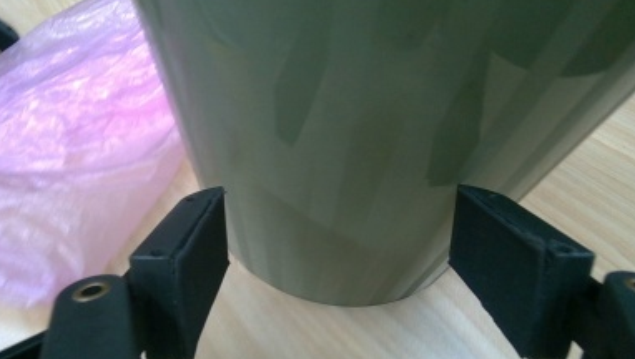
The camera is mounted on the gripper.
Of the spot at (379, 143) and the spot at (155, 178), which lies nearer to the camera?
Going with the spot at (379, 143).
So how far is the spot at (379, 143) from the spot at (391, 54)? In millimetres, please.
About 26 millimeters apart.
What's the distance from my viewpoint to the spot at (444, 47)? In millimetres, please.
Estimated at 74 millimeters.
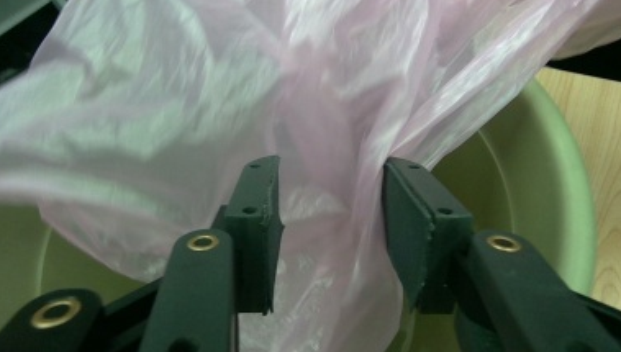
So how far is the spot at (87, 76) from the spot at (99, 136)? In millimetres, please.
About 30 millimeters apart.
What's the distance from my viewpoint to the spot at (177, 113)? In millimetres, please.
Estimated at 143 millimeters.
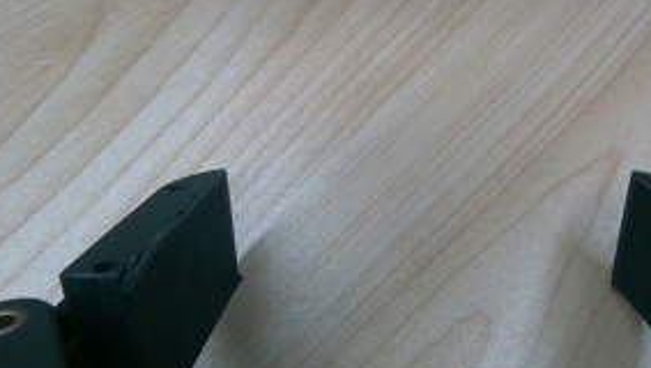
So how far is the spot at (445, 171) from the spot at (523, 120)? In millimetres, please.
About 24 millimeters apart.
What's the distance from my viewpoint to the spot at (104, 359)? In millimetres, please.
Estimated at 67 millimeters.
